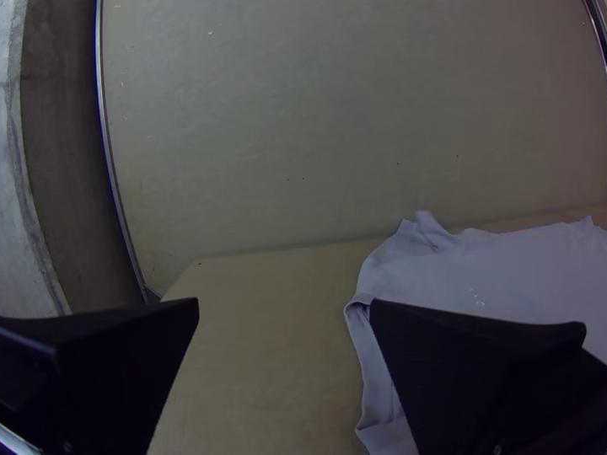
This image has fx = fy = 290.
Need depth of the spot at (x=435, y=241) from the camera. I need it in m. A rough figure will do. 0.48
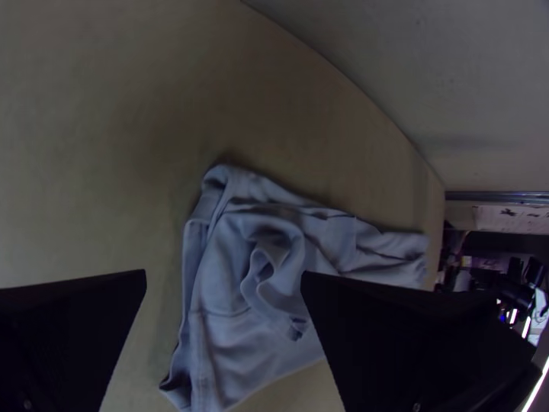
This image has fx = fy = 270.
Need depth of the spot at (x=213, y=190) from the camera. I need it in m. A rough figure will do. 0.21
